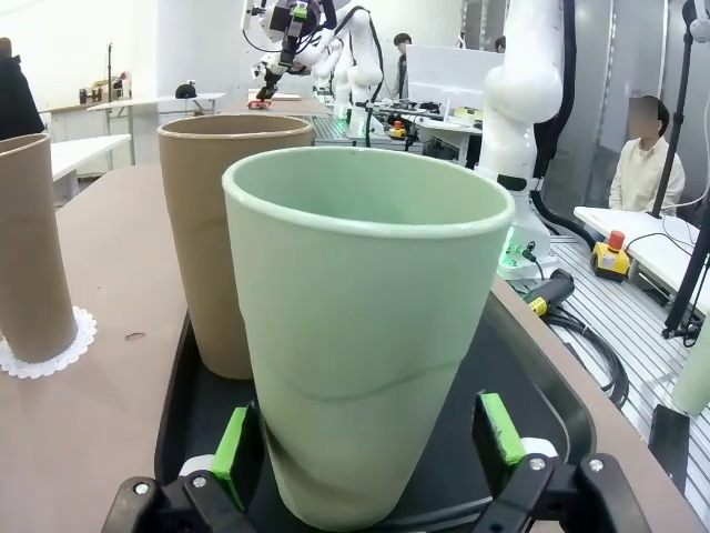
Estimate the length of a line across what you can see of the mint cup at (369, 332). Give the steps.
True size ≈ 7.0 cm
Opposite edges: (248, 349), (479, 317)
Size in the image = √((479 - 248)² + (349 - 317)²) = 233 px
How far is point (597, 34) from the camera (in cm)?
266.3
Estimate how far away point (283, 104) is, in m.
2.15
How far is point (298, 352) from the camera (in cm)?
10.2
